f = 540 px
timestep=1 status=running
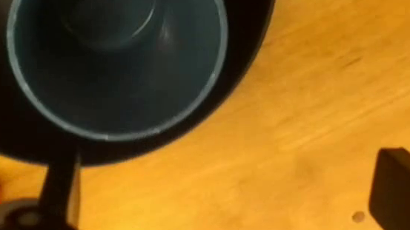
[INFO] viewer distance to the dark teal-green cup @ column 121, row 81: 25.3 centimetres
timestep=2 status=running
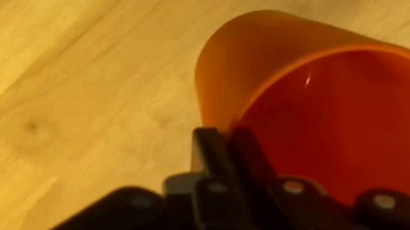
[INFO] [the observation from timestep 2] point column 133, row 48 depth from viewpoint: 35.6 centimetres
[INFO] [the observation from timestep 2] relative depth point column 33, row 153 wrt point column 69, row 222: 26.6 centimetres
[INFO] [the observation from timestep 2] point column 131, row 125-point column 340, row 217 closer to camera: point column 340, row 217
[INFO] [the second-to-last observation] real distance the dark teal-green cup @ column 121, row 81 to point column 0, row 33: 7.5 centimetres
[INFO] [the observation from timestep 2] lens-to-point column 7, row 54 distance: 33.4 centimetres
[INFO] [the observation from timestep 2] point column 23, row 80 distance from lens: 34.6 centimetres
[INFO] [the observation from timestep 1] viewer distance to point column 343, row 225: 37.9 centimetres
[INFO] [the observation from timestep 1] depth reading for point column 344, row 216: 37.6 centimetres
